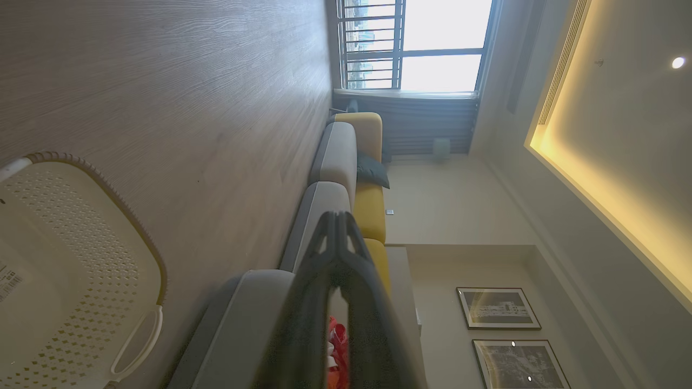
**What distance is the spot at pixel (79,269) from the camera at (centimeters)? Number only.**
42

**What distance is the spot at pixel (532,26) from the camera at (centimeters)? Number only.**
328

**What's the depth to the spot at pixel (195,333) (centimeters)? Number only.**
66

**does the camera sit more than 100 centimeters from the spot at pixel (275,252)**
Yes

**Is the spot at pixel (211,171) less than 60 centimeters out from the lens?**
No

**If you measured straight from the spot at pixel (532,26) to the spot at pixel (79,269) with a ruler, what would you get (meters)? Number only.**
4.60

